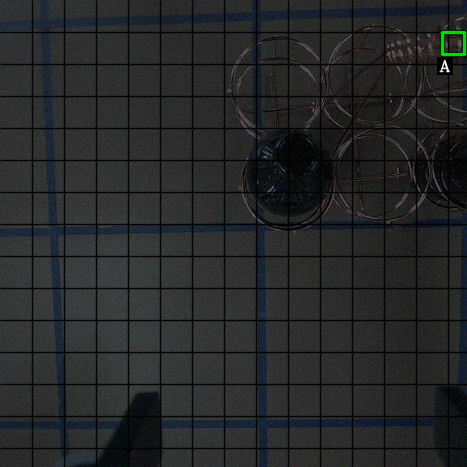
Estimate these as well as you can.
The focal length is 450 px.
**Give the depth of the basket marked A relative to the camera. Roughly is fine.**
19 cm

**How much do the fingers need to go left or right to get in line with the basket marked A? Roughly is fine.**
7 cm right

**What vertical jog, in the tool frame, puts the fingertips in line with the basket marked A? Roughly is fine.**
14 cm up

